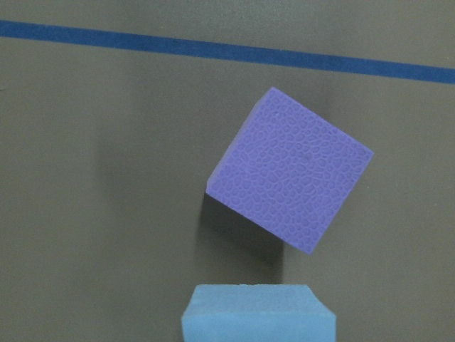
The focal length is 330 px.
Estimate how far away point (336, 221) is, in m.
0.225
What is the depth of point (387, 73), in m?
0.219
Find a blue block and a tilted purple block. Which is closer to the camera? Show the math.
Blue block: pixel (257, 320), depth ≈ 12.3 cm
Tilted purple block: pixel (292, 168), depth ≈ 15.9 cm
Comparison: 12.3 < 15.9
Answer: blue block
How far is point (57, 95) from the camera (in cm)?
20.9
